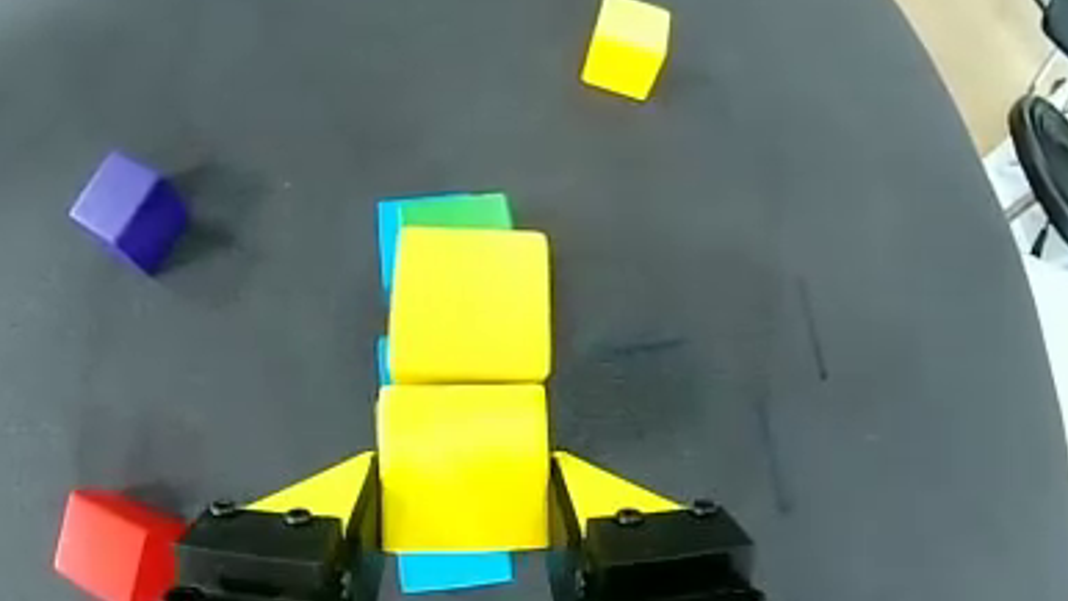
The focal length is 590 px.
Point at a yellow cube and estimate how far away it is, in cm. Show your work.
Location: (463, 466)
Edge pixels: (377, 469), (549, 469)
Span in pixels = 549 - 377 = 172 px
True span ≈ 2.8 cm
Distance = focal length × true span / span in pixels = 590 × 2.8 / 172 = 9.6 cm
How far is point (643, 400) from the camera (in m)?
0.19
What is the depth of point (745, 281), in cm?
21.3
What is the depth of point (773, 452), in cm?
18.5
